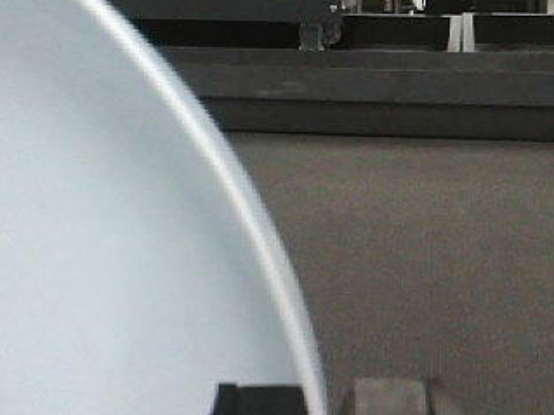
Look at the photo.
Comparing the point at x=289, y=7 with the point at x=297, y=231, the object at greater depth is the point at x=289, y=7.
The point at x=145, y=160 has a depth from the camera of 5 inches.
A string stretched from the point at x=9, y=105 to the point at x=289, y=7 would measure 63 inches.
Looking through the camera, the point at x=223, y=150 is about 4 inches away.
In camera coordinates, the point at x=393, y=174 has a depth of 36 inches.
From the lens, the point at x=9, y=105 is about 5 inches away.
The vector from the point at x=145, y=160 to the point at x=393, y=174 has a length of 31 inches.
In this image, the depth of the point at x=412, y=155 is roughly 38 inches.
